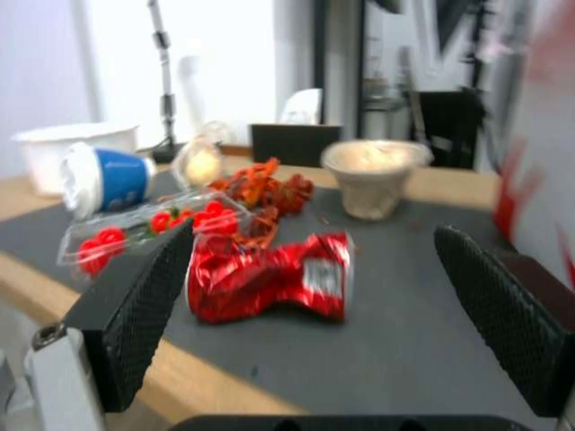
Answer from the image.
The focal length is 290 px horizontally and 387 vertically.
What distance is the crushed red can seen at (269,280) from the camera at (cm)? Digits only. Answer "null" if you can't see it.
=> 24.2
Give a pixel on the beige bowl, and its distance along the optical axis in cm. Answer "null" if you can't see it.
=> (374,176), 37.7 cm
